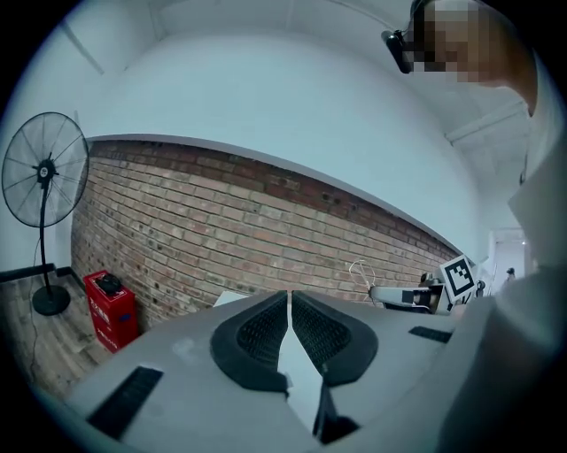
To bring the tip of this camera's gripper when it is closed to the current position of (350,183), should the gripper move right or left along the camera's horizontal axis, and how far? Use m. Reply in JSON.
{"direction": "right", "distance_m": 0.305}

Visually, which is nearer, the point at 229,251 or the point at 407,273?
the point at 229,251

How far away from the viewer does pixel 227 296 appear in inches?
23.18

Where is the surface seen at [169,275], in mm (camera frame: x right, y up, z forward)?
(-650, -279, 587)

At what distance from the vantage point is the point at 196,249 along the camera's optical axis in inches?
24.24

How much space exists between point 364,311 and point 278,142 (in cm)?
65.4

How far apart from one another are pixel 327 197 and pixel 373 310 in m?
0.71

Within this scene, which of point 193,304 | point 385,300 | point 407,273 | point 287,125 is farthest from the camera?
point 407,273

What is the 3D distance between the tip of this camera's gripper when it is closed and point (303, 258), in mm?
604

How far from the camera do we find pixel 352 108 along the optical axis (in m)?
0.61

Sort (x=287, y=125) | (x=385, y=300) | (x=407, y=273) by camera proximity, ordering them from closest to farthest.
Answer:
1. (x=385, y=300)
2. (x=287, y=125)
3. (x=407, y=273)

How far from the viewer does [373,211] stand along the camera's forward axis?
769mm

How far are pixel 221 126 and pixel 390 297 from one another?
2.743ft

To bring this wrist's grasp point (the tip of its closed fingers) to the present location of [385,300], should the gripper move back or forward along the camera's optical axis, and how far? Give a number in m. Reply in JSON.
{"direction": "forward", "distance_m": 0.075}

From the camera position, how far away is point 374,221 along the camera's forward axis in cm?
76.8

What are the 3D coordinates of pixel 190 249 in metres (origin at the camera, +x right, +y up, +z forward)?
(-0.501, -0.121, 0.611)

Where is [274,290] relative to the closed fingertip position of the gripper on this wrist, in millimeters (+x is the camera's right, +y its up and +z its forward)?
(-68, -290, 557)

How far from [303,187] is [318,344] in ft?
2.30

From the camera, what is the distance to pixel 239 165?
0.66 m

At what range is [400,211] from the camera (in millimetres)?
653

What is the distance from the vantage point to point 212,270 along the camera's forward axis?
625 mm

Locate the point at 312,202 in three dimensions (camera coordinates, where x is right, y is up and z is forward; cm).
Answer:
(14.4, 13.0, 70.9)

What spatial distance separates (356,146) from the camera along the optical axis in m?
0.61

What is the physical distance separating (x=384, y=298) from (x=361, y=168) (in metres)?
0.64

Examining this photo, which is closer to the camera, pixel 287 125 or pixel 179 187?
pixel 287 125

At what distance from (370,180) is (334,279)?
579 millimetres
